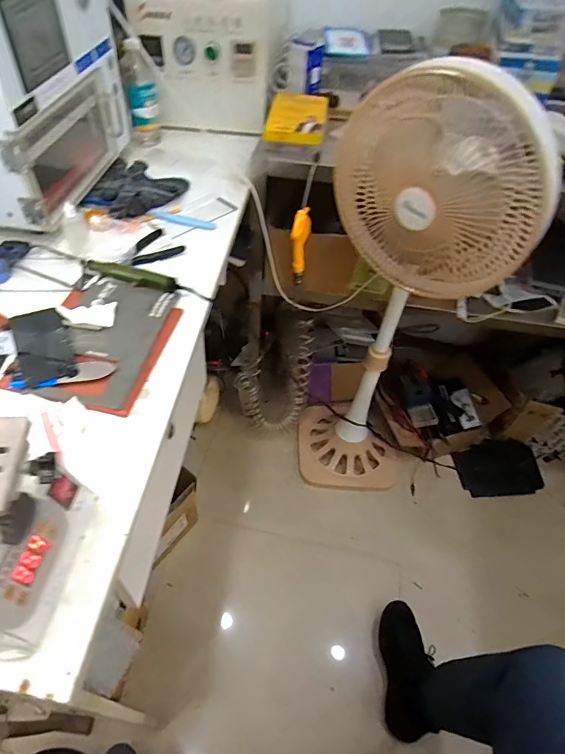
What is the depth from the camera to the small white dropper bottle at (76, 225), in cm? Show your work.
Opposite edges: (69, 201), (80, 256)
True size parallel to the image plane ~ 8.4 cm
Size in the image = sqrt((80 - 69)**2 + (256 - 201)**2) = 56 px
Focal length ~ 430 px
Distance from the camera = focal length * true size / size in the image = 430 * 8.4 / 56 = 64.5 cm
